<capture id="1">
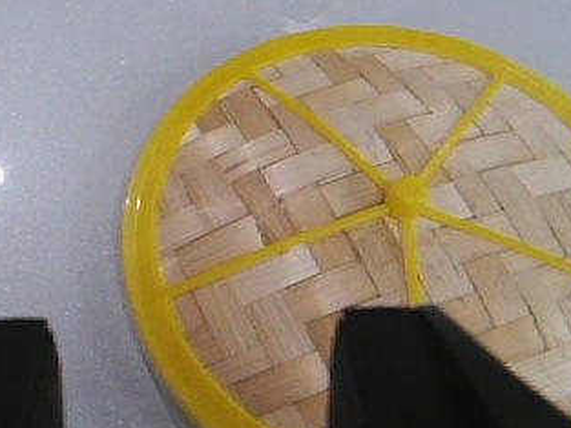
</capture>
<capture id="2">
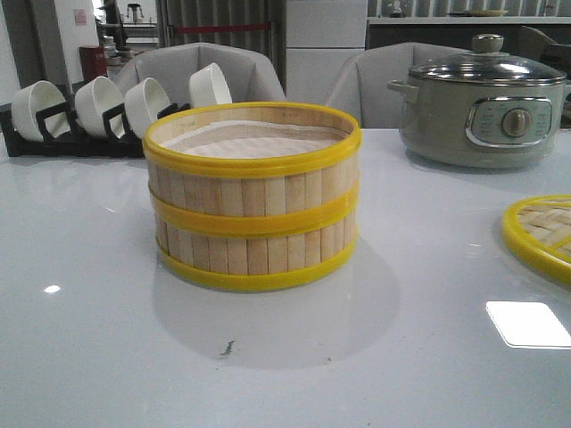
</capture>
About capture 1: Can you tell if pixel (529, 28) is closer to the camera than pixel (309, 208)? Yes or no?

No.

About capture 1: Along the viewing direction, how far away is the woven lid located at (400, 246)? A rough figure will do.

About 35 cm.

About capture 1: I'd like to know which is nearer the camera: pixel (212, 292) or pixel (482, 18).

Pixel (212, 292).

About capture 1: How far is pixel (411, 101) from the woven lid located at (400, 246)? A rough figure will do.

About 8 cm.

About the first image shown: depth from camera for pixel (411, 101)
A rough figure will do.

About 39 cm.

